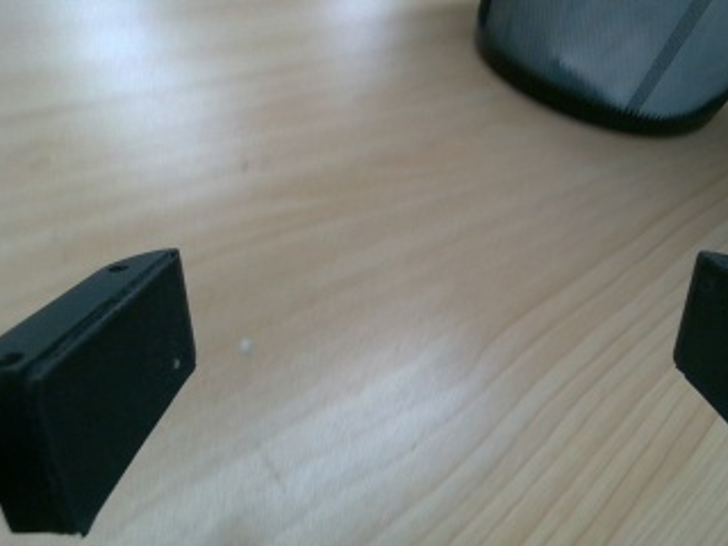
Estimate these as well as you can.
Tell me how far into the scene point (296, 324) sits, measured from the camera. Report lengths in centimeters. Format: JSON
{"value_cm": 18.3}
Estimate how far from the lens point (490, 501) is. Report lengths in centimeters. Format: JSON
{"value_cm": 14.9}
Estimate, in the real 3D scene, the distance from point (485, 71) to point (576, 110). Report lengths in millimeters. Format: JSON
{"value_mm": 69}
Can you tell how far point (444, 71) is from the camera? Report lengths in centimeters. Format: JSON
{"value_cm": 32.4}
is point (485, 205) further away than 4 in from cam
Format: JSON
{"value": true}
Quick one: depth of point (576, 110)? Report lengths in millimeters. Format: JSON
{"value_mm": 302}
